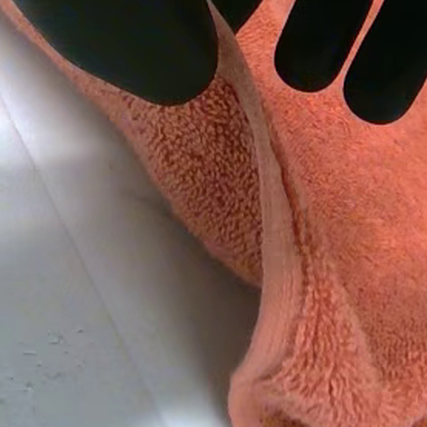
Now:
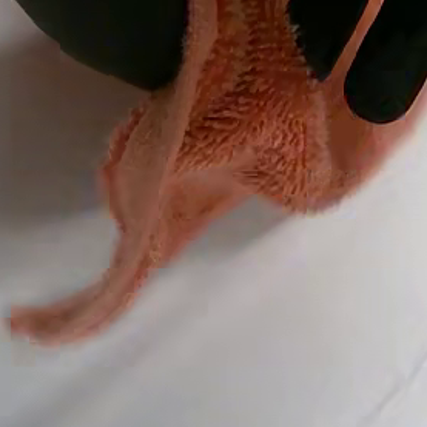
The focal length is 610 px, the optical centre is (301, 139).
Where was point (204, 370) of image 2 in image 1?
out of view
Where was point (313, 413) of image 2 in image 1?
out of view
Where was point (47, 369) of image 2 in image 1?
out of view
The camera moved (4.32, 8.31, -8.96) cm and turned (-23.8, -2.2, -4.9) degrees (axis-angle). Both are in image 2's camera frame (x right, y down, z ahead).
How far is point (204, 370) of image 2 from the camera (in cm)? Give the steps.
Same point in image 1: out of view, so can't triangulate
Depth by eye ≈ 23.6 cm
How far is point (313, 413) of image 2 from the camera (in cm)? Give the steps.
Same point in image 1: out of view, so can't triangulate
Depth by eye ≈ 26.5 cm
